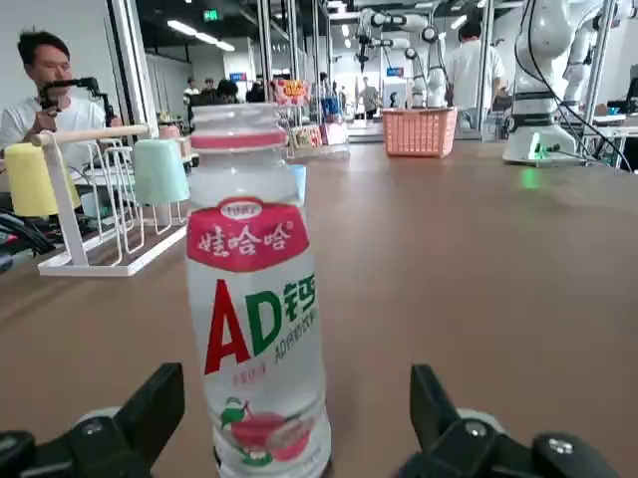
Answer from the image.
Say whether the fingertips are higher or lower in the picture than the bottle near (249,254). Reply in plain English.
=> The fingertips are lower in the picture.
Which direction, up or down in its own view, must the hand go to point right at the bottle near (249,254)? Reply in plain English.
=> In my own camera frame, to point at the bottle I have to go up.
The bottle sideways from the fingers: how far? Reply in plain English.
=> The sideways correction needed to align the end effector with the bottle is 2.0cm left.
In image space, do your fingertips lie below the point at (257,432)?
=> No.
